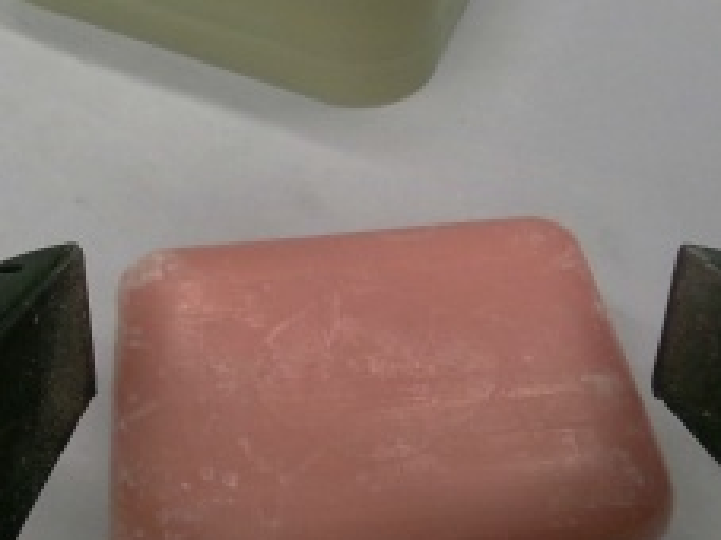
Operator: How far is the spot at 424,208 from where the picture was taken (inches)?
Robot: 5.9 inches
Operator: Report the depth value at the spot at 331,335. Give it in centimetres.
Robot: 10.2 centimetres
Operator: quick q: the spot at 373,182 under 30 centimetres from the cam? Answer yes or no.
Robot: Yes
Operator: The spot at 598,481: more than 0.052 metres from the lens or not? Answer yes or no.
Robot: Yes
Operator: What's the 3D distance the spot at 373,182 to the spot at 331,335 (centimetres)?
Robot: 6.0 centimetres
